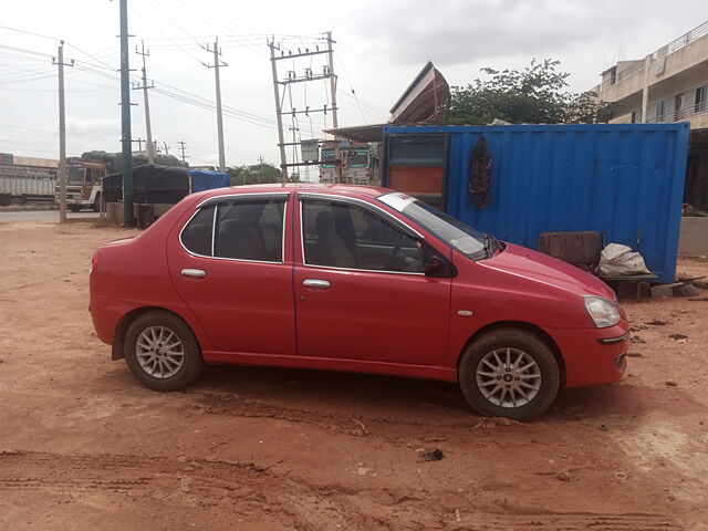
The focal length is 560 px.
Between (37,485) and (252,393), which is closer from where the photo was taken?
(37,485)

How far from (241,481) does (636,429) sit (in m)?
2.60

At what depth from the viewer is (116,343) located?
4469 millimetres

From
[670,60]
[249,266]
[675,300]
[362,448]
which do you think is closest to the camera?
[362,448]

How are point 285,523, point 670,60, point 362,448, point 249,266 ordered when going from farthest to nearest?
point 670,60, point 249,266, point 362,448, point 285,523

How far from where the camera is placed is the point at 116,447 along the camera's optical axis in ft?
11.6

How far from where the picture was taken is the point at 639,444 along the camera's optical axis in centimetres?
354

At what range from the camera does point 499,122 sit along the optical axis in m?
9.13

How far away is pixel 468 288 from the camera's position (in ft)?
12.3

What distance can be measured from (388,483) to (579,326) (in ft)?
5.30

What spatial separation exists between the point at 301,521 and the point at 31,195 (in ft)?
148

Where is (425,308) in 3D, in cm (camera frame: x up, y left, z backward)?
(-29, -49, -380)

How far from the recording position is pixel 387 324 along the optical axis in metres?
3.87

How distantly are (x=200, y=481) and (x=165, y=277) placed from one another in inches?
66.0

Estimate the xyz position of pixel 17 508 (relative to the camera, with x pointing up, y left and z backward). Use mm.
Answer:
(-1256, 1742, -2887)

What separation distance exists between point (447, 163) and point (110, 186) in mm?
20226

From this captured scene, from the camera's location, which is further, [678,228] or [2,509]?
[678,228]

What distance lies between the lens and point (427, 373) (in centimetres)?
391

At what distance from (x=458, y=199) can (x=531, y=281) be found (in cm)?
486

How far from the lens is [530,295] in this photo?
12.1 ft

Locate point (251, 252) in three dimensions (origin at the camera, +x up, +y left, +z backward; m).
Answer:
(0.10, 0.77, -4.18)

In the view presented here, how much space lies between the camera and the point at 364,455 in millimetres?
3398

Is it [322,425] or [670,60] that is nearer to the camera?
[322,425]
